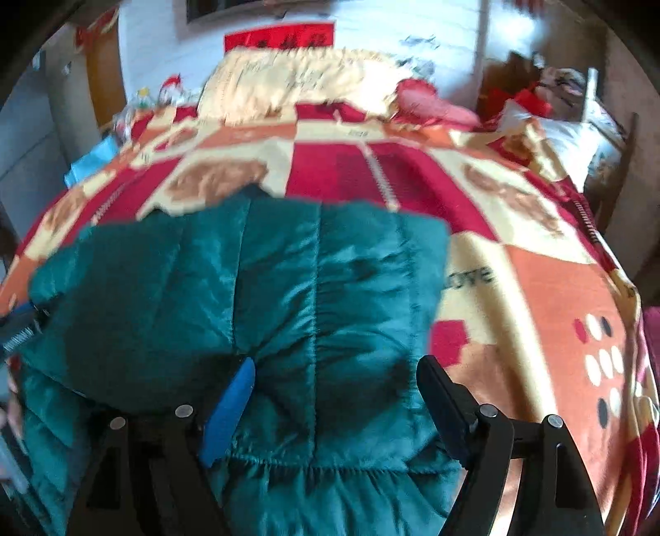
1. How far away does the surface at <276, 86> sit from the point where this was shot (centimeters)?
Somewhere near 63.2 cm.
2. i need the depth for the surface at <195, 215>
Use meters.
It's roughly 0.148 m from the lens.
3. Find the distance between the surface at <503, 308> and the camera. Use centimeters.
The camera is 17.7 cm from the surface at <503, 308>.
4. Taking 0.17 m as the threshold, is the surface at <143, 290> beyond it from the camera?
Nope.
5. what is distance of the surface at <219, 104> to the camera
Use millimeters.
618 mm from the camera.
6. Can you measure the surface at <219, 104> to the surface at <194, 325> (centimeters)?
roughly 87.4 cm
